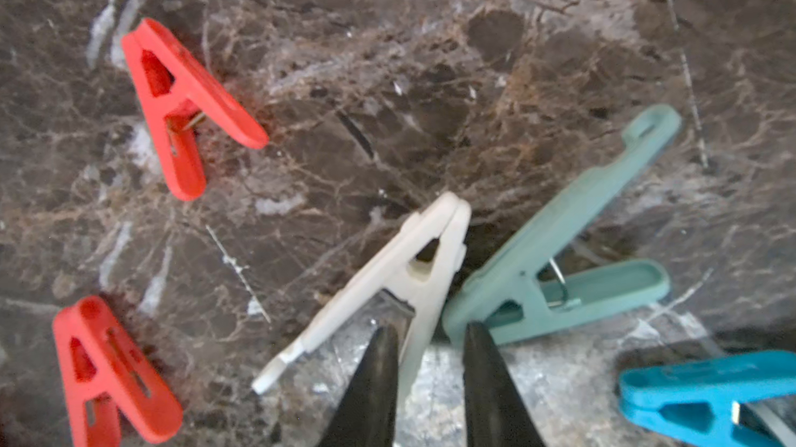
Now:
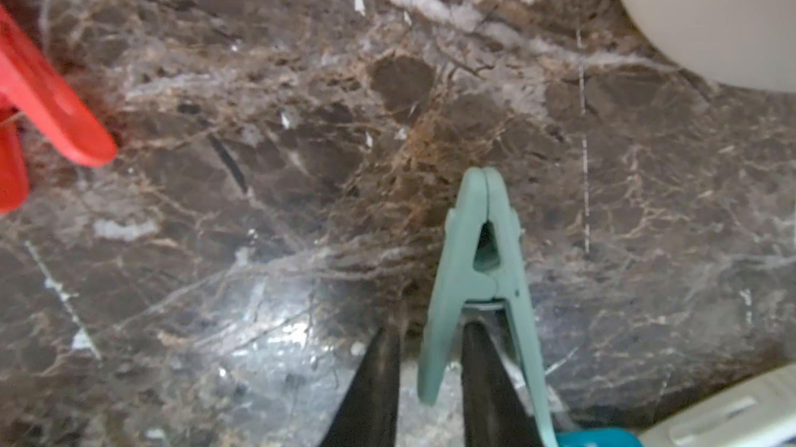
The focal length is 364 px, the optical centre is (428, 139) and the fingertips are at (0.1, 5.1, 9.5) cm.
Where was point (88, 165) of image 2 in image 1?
[252, 149]
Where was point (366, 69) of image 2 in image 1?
[461, 29]
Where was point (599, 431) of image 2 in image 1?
[755, 353]
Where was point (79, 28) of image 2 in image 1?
[230, 44]
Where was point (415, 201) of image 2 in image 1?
[522, 142]
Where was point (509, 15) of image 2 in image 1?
out of view
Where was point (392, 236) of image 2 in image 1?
[505, 178]
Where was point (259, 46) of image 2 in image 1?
[369, 28]
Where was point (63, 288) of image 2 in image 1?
[237, 262]
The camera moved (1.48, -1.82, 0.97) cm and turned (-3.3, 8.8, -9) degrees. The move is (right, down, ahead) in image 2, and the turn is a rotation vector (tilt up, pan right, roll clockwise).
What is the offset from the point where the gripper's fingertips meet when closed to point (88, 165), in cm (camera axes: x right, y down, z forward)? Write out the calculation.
Match in image 1: (252, 149)
Lens distortion: small
Corrected for the turn = (252, 149) rotated by (3.3, -8.8, 9) degrees = (179, 93)
Disparity in x = 179 − 88 = 91 px
Pixels from centre = 179 − 428 = -249 px
Depth = (focal length × move right − pixels from centre × move ahead) / disparity = (364 × 1.48 − (-249) × 0.97) / 91 = (538.72 − (-241.53)) / 91 = 780.25 / 91 = 8.6 cm
Right of the camera = (x − centre x) × depth / focal length = (88 − 428) × 8.6 / 364 = -8.0 cm
Down from the camera = (y − centre y) × depth / focal length = (165 − 139) × 8.6 / 364 = 0.6 cm
Offset = (right, down, depth) − fingertips = (-8.0, 0.6, 8.6) − (0.1, 5.1, 9.5) = (-8.1, -4.5, -0.9) cm
Between the fingers? no
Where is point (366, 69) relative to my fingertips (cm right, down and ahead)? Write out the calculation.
Match in image 1: (461, 29)
Lens distortion: small
Corrected for the turn = (461, 29) rotated by (3.3, -8.8, 9) degrees = (424, 9)
Disparity in y = 9 − 69 = -60 px
Pixels from centre = 9 − 139 = -130 px
Depth = (focal length × move down − pixels from centre × move ahead) / disparity = (364 × (-1.82) − (-130) × 0.97) / (-60) = (-662.48 − (-126.1)) / (-60) = -536.38 / (-60) = 8.9 cm
Right of the camera = (x − centre x) × depth / focal length = (366 − 428) × 8.9 / 364 = -1.5 cm
Down from the camera = (y − centre y) × depth / focal length = (69 − 139) × 8.9 / 364 = -1.7 cm
Offset = (right, down, depth) − fingertips = (-1.5, -1.7, 8.9) − (0.1, 5.1, 9.5) = (-1.6, -6.8, -0.6) cm
Between the fingers? no
